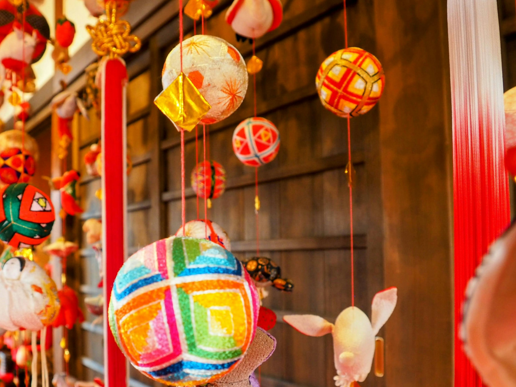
- is the colorful temari ball at [183, 311] thinner than 0.2 metres across
- Yes.
- is the orange patterned sphere at [350, 82] thinner than 0.096 metres across
- Yes.
- is the cream colored ball ornament at [210, 74] thinner than 0.1 metres across
- Yes.
- How much distance separates the camera from the orange patterned sphere at [350, 82]?
- 0.387 metres.
- How far is the pink fabric bird ornament at [350, 342] from me, looking through this camera?
- 0.374 metres.
- Along the viewing direction, how far away is the cream colored ball ornament at [210, 74]?
- 0.332 metres.
